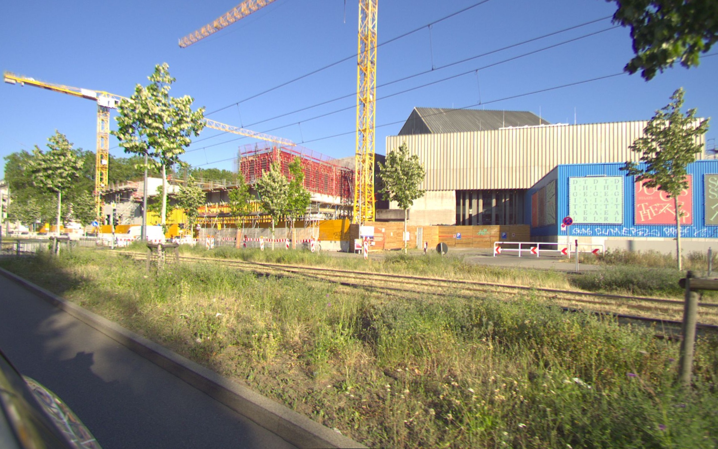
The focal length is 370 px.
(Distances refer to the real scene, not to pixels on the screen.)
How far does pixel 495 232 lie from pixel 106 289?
3920 centimetres

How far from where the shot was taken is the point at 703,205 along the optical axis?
3228cm

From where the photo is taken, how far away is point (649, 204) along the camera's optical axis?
3338 centimetres

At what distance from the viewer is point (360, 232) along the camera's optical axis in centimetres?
3269

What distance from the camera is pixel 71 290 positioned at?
8.43 m

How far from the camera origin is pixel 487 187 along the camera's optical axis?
56123 millimetres

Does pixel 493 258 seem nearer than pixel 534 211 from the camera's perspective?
Yes

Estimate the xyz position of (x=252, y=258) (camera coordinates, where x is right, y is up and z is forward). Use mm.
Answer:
(-5663, -1933, 21064)

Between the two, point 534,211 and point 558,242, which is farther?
point 534,211

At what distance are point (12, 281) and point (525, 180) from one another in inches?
2233

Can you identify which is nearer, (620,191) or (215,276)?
(215,276)

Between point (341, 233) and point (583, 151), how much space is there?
39.2 m

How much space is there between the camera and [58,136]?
15625 millimetres

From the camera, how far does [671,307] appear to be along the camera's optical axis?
28.1 ft

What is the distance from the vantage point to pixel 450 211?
189 feet

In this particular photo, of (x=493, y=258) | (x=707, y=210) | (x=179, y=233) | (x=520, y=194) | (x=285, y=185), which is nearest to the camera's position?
(x=285, y=185)

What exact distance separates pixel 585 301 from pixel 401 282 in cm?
530

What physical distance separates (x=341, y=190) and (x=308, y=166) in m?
9.02

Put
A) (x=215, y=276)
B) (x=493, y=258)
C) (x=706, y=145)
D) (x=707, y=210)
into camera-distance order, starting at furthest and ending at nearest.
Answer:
1. (x=707, y=210)
2. (x=493, y=258)
3. (x=706, y=145)
4. (x=215, y=276)

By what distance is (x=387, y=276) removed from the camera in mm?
14414

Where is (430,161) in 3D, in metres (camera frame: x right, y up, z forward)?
(12.14, 9.44, 58.75)

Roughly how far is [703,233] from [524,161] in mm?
25075

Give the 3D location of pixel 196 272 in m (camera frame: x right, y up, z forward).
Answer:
(-3.72, -1.14, 8.82)
